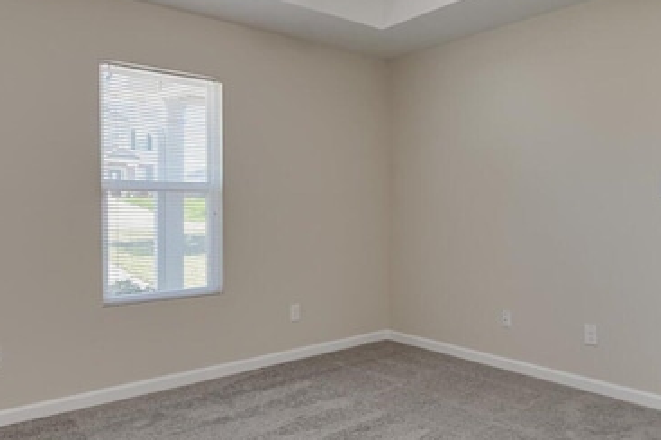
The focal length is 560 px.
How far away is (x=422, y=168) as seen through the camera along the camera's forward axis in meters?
4.60

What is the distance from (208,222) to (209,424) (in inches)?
54.8

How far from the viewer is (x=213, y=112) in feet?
13.0

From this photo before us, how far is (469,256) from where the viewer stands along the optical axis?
4218 millimetres

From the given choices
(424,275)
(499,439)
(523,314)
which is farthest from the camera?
(424,275)

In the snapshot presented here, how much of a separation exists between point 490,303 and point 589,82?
167 cm

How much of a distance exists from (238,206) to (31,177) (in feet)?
4.18

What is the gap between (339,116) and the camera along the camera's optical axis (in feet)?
15.0

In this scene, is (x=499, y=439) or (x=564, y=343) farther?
(x=564, y=343)

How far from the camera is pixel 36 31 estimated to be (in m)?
3.26

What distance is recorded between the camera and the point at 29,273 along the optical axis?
128 inches

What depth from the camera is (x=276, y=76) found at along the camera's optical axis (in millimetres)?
4195

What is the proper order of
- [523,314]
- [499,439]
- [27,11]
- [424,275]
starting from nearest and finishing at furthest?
[499,439] → [27,11] → [523,314] → [424,275]

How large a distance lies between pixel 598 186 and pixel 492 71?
117cm

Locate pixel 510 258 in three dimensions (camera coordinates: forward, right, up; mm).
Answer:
(3905, 1283, -274)

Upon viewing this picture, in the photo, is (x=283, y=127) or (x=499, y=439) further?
(x=283, y=127)

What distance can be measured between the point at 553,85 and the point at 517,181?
680 millimetres

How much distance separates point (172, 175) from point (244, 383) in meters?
1.44

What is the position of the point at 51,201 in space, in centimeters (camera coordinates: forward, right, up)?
(332, -156, 11)

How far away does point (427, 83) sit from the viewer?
4519 mm

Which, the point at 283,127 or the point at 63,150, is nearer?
the point at 63,150

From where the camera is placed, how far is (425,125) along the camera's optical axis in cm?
455

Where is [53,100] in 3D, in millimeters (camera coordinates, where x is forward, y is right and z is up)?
(3323, -1548, 676)
